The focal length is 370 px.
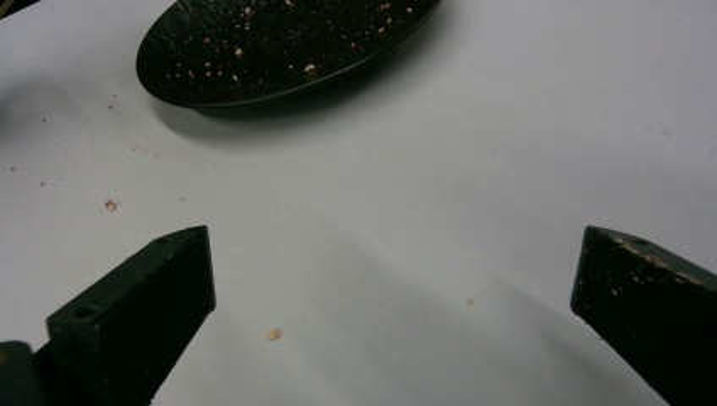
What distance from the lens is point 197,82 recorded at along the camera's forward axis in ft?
0.709

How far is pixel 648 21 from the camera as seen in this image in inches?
7.14

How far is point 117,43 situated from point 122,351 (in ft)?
1.150

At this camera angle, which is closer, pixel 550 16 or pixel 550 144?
pixel 550 144

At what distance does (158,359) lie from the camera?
6.8 centimetres

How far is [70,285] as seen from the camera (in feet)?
0.543

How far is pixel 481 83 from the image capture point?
0.599 ft

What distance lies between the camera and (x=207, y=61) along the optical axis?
234 mm

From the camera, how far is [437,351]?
0.377ft

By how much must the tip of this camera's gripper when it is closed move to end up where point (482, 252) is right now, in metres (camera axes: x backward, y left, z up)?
(-0.018, -0.036, -0.009)

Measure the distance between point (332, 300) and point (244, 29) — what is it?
0.688 feet

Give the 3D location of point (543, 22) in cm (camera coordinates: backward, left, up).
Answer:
(-20.0, -10.3, 9.9)

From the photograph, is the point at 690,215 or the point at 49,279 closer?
the point at 690,215

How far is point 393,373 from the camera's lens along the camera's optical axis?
0.114 m

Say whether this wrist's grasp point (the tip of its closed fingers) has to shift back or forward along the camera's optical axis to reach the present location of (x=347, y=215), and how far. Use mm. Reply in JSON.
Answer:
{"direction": "forward", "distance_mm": 41}

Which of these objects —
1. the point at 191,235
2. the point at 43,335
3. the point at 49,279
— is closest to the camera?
the point at 191,235

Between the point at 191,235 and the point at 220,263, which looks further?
the point at 220,263

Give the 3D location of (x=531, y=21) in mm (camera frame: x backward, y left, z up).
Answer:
(-203, -97, 102)

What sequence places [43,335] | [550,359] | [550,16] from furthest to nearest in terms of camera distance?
1. [550,16]
2. [43,335]
3. [550,359]

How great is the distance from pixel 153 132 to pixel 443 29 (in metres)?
0.186

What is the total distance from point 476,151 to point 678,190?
71 mm

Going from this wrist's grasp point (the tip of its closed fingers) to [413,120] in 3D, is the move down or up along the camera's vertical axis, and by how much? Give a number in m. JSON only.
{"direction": "up", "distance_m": 0.048}

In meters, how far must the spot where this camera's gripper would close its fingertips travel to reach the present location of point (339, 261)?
0.036

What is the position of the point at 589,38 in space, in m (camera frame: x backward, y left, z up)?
(-0.184, -0.118, 0.084)

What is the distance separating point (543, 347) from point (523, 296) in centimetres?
1.6

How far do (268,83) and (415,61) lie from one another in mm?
82

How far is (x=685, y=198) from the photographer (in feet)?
0.412
